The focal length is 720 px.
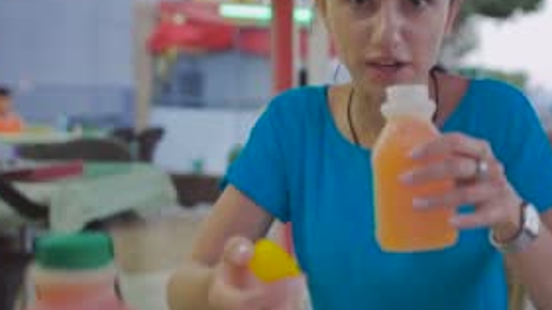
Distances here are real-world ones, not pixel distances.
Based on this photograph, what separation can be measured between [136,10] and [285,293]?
13485mm

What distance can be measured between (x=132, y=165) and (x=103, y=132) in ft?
15.0

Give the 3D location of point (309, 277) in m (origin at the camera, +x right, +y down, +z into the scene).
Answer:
(0.06, 0.23, 1.36)

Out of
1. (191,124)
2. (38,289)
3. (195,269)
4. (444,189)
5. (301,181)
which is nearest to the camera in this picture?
(38,289)

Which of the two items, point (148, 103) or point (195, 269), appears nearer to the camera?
point (195, 269)

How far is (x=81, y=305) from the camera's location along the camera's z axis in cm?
57

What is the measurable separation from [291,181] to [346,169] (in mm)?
119

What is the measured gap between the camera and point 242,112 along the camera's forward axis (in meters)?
12.0

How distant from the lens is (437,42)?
1141 mm

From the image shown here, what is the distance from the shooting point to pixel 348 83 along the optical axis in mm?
1455

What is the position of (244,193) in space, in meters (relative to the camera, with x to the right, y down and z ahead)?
(-0.05, 0.07, 1.36)

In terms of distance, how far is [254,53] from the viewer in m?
12.6

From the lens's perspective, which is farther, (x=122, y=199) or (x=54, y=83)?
(x=54, y=83)

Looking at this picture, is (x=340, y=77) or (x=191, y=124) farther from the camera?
(x=191, y=124)

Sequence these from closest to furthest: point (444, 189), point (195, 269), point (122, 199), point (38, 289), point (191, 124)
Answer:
point (38, 289)
point (444, 189)
point (195, 269)
point (122, 199)
point (191, 124)

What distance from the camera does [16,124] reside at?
7.46 meters

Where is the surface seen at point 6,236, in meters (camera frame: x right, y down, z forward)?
(-1.17, 0.36, 3.38)

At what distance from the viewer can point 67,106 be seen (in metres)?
14.1

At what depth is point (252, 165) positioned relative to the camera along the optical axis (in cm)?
137

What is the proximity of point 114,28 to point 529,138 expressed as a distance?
43.5 feet

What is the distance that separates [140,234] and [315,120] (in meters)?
5.63

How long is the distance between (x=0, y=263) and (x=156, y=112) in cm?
982

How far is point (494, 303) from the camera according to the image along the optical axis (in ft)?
4.25
